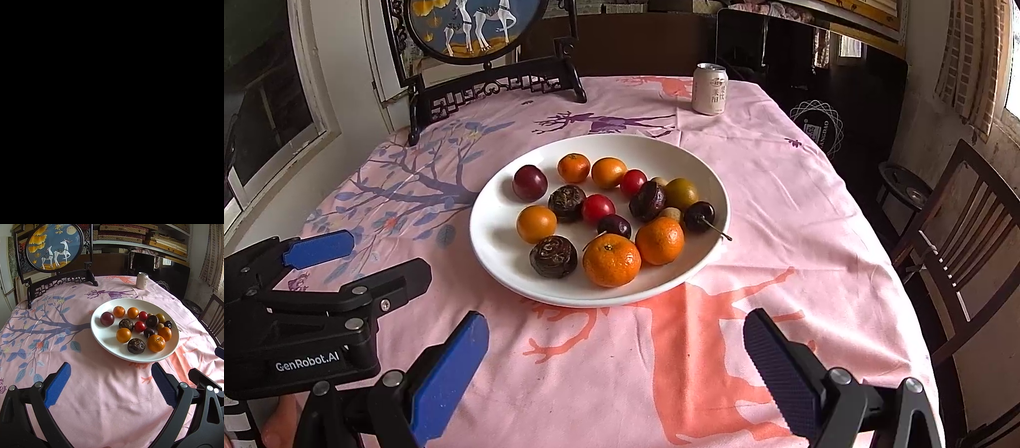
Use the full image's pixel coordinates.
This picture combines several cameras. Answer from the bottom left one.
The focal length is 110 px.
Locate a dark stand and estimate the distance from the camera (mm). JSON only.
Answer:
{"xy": [88, 266], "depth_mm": 495}

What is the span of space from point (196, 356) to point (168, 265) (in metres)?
1.323

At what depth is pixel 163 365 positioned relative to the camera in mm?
234

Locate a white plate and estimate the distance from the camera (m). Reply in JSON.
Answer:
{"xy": [103, 336], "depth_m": 0.274}

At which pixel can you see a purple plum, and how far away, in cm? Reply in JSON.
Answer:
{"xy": [107, 318], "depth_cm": 28.6}

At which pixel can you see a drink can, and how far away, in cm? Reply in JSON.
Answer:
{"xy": [142, 281], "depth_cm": 50.0}

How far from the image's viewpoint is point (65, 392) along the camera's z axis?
178 mm

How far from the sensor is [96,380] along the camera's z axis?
0.203 meters

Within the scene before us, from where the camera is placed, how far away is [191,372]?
3.95 inches

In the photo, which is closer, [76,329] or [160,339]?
[160,339]

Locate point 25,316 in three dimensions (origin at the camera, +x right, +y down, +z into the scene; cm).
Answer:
(-37.9, -8.1, 34.1)

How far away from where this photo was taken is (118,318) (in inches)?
13.05

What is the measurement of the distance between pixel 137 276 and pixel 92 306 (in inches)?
13.03

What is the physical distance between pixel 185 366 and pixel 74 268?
1329mm

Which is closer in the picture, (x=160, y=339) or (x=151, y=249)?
(x=160, y=339)

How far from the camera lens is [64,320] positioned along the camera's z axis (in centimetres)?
32.3

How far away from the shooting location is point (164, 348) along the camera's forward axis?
0.254 meters

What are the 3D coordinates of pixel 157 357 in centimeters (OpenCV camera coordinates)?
(10.6, 5.0, 22.7)

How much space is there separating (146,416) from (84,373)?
15.7 centimetres

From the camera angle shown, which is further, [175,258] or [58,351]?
[175,258]

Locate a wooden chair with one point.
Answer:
[219,322]

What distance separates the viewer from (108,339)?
27.0cm
